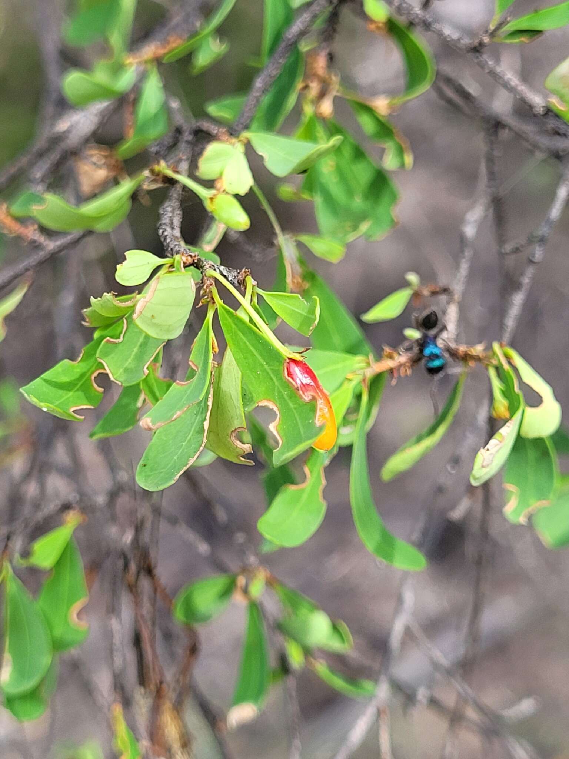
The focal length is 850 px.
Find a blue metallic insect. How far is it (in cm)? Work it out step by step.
Location: (430, 343)
Edges: (426, 313), (435, 373)
Apparent size = √((435 − 426)² + (373 − 313)²) = 61 px
True size ≈ 1.1 cm
Depth = focal length × true size / apparent size = 850 × 1.1 / 61 = 15.3 cm
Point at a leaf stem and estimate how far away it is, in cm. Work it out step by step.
Location: (252, 313)
Edges: (210, 269), (292, 357)
Apparent size = √((292 − 210)² + (357 − 269)²) = 120 px
True size ≈ 1.8 cm
Depth = focal length × true size / apparent size = 850 × 1.8 / 120 = 12.8 cm
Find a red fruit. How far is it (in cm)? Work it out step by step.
Location: (313, 394)
Edges: (294, 358), (333, 445)
Apparent size = √((333 − 294)² + (445 − 358)²) = 95 px
True size ≈ 1.4 cm
Depth = focal length × true size / apparent size = 850 × 1.4 / 95 = 12.5 cm
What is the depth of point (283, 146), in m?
0.148
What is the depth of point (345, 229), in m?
0.193
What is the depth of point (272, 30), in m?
0.176
